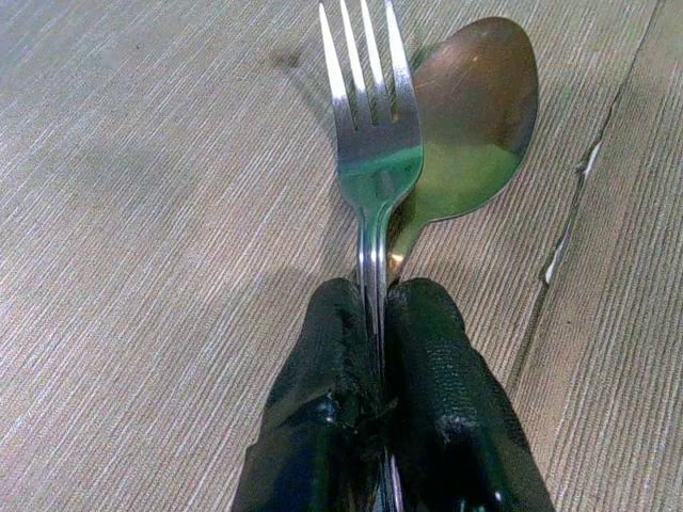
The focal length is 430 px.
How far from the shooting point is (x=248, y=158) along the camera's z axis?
145 millimetres

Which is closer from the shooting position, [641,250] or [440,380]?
[440,380]

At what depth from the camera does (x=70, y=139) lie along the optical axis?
156mm

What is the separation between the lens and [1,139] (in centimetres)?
16.0

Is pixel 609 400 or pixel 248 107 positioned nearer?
pixel 609 400

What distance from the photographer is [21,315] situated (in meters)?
0.131

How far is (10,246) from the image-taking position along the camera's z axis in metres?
0.141

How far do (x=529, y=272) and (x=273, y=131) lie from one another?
0.093 metres

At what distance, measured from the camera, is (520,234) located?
12.2cm

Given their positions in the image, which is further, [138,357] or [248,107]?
[248,107]

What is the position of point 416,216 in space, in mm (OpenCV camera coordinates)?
(19, -9, 111)

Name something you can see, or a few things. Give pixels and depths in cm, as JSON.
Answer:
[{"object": "silver fork", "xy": [375, 139], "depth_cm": 11.6}, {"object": "spoon", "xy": [474, 117], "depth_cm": 11.9}]

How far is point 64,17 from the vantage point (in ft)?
0.607

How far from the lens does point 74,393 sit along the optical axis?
0.392ft

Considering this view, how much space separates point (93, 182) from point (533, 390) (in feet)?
0.493

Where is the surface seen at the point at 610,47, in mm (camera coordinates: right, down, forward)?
(92, -70, 148)

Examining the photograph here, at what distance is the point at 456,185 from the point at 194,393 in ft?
0.292
